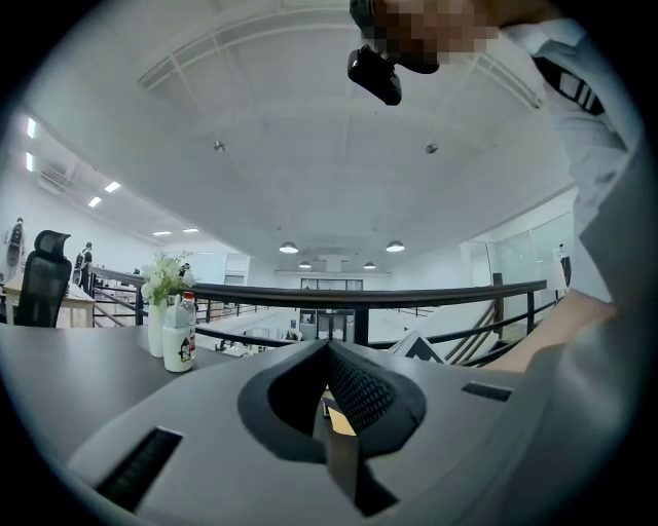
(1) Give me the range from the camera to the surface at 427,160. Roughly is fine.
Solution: I'd say 246 centimeters.
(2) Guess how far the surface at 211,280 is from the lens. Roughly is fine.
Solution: Maybe 460 centimeters.
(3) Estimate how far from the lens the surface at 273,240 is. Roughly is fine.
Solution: It's 543 centimeters away.
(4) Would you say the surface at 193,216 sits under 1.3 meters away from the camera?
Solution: no
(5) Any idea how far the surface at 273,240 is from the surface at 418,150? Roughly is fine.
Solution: It's about 501 centimeters.
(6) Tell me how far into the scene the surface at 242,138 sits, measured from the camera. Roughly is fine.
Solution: Roughly 209 centimeters from the viewpoint.
